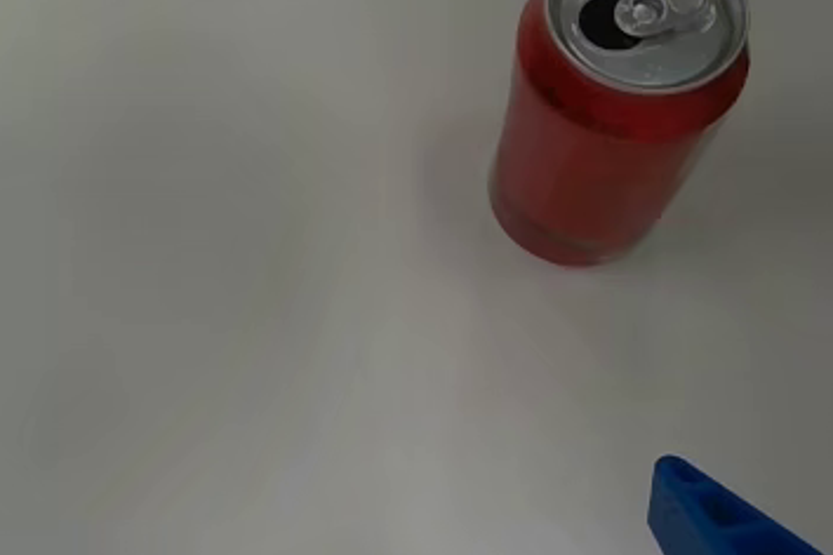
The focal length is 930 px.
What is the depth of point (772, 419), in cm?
32.6
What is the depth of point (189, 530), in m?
0.327
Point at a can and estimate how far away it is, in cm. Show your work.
Pixel: (617, 74)
Opposite edges: (518, 37), (698, 153)
Apparent size = sqrt((698 - 518)^2 + (153 - 37)^2) = 214 px
Physical size: about 6.3 cm
Depth = focal length * physical size / apparent size = 930 * 6.3 / 214 = 27.4 cm
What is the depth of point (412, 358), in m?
0.346
